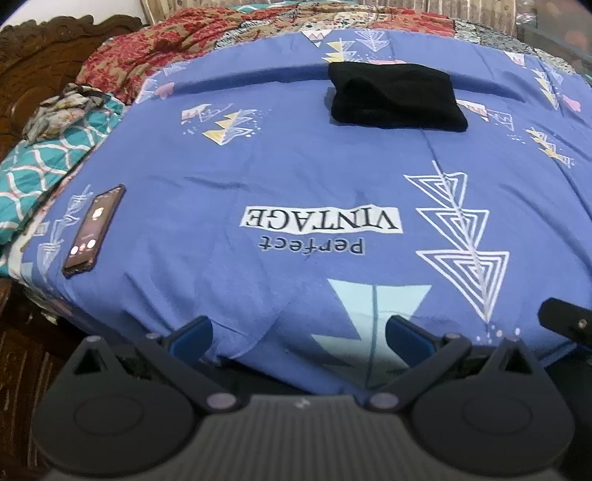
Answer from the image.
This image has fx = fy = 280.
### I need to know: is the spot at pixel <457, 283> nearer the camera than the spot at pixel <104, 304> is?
Yes

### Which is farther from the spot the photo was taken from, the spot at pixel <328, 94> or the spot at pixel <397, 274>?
The spot at pixel <328, 94>

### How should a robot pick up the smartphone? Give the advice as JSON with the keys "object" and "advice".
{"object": "smartphone", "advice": "Grip it gently by its long side edges, avoid pressing on the screen, and lift it slowly so it doesn't slip."}

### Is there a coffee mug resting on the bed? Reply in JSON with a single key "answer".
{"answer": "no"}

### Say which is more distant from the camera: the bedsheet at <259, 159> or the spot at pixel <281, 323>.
The bedsheet at <259, 159>

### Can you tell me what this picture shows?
A gripper faces a bed covered with a blue printed sheet, on which lie a folded black cloth and a smartphone, with pillows and patterned fabrics around the edges.

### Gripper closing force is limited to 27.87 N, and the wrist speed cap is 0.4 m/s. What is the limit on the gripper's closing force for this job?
The gripper's closing force is limited to 27.87 N.

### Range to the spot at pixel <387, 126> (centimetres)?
37.9 cm

